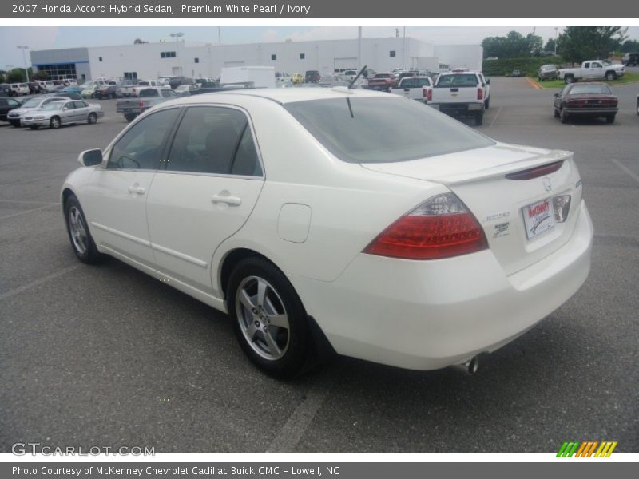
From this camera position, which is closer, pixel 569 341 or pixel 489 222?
pixel 489 222

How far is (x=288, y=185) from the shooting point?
9.95 ft

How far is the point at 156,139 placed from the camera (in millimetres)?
4312

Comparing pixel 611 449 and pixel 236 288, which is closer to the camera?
pixel 611 449

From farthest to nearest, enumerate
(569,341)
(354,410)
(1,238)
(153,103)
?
(153,103), (1,238), (569,341), (354,410)

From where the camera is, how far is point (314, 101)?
359 cm

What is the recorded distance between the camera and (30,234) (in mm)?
7098

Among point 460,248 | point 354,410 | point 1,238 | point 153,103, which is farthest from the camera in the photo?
point 153,103

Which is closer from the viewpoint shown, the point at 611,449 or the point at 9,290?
the point at 611,449

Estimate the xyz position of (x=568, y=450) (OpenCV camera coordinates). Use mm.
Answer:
(1193, 1013, 2633)

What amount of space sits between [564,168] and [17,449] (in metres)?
3.39

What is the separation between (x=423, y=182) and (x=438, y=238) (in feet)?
0.99

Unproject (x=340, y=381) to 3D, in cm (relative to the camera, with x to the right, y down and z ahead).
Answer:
(13, 86, 332)

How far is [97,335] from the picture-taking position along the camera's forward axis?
4.04 metres

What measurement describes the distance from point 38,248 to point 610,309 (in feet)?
19.4

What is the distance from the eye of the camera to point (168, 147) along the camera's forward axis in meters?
4.09

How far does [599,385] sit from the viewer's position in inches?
123

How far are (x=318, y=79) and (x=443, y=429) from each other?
5886 cm

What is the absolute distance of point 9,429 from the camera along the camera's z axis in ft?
9.62

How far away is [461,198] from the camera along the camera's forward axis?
258cm

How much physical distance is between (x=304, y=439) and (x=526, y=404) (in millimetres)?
1232

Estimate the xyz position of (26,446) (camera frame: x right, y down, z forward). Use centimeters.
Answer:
(-149, 106, 280)

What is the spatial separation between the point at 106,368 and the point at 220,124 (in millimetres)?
1768
